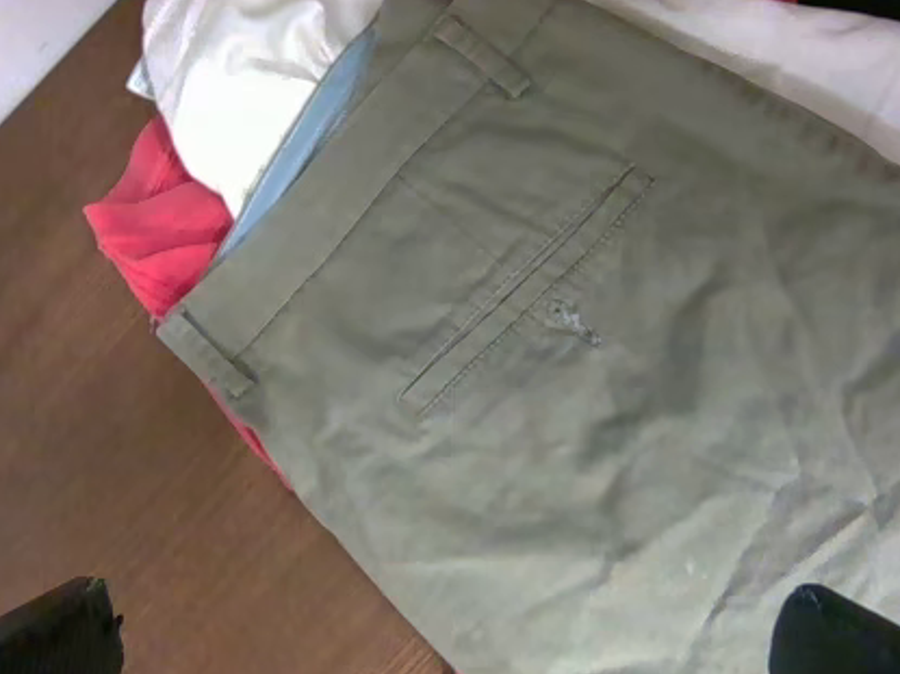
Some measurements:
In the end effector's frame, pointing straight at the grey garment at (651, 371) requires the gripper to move down.
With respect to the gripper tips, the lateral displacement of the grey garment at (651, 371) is 77 mm to the right.
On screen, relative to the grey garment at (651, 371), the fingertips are lower.
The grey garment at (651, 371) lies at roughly 267 mm from the camera.
